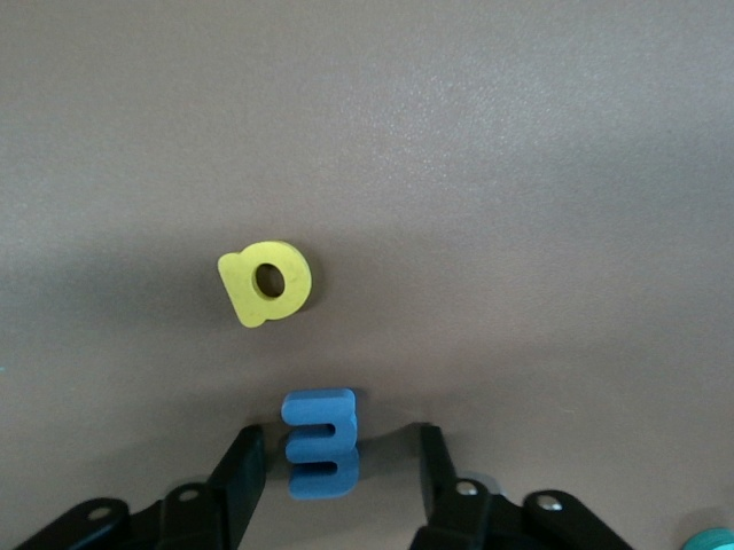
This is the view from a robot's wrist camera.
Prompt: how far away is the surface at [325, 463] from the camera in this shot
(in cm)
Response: 15.5

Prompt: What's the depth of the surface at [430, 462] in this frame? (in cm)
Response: 13.2

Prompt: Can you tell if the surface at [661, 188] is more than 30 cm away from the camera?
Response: no

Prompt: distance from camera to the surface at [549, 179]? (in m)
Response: 0.145

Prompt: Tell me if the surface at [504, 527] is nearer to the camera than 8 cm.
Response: no

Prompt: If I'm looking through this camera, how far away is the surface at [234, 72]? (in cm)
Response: 13.4

